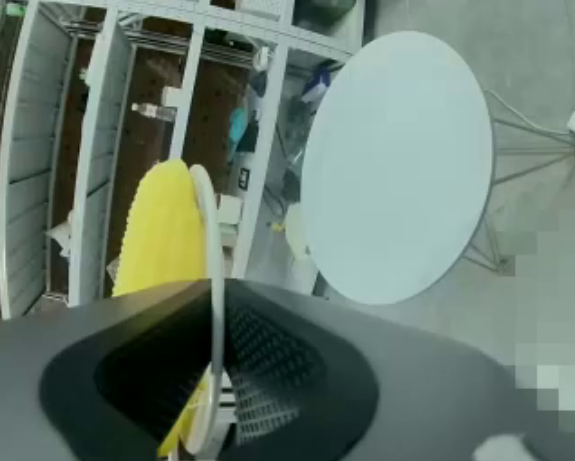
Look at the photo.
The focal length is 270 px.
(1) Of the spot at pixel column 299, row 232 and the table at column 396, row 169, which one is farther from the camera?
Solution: the spot at pixel column 299, row 232
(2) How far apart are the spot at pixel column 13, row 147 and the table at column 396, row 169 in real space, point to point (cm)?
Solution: around 157.4 cm
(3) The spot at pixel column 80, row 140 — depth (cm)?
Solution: around 138.2 cm
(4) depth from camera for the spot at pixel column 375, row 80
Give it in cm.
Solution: around 48.2 cm
